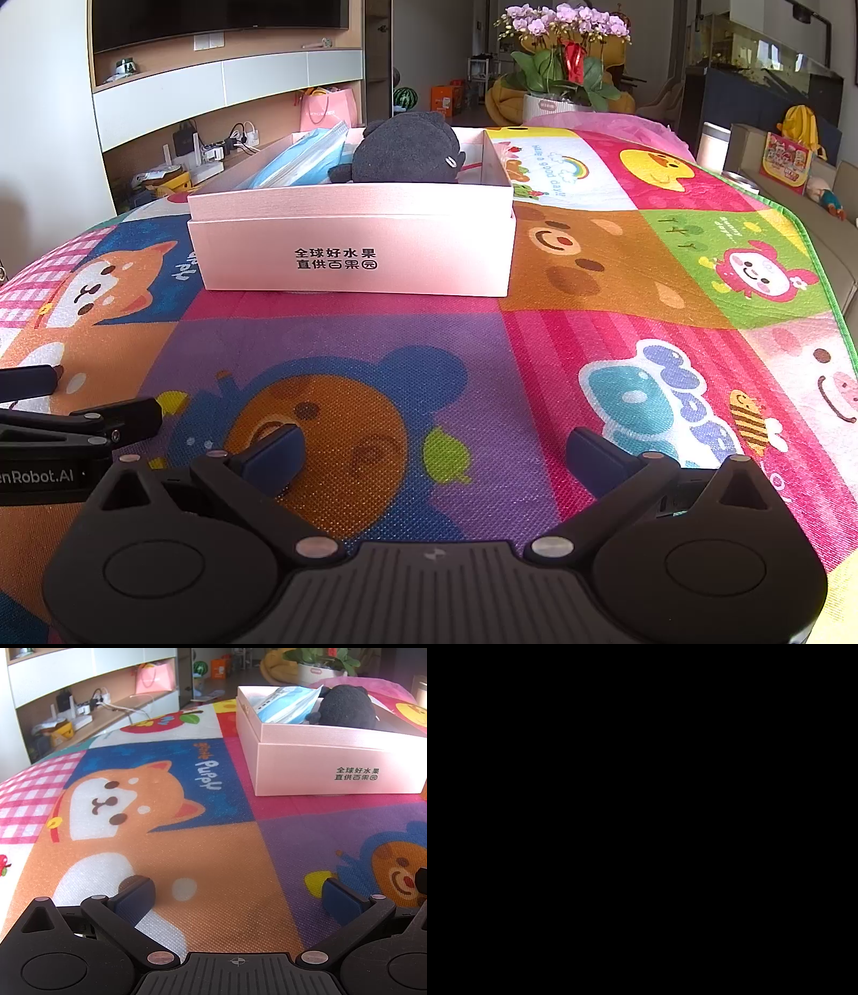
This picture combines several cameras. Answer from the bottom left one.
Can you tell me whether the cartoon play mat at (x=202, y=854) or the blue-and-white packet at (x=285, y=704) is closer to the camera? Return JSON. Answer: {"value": "cartoon play mat"}
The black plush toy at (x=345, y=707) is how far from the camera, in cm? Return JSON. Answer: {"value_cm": 25.4}
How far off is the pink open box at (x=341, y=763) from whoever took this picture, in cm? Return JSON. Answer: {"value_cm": 20.8}
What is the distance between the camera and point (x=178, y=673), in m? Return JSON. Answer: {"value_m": 2.159}
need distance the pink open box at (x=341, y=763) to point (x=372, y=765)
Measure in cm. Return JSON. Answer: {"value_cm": 3.5}
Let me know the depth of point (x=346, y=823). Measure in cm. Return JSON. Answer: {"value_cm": 19.7}
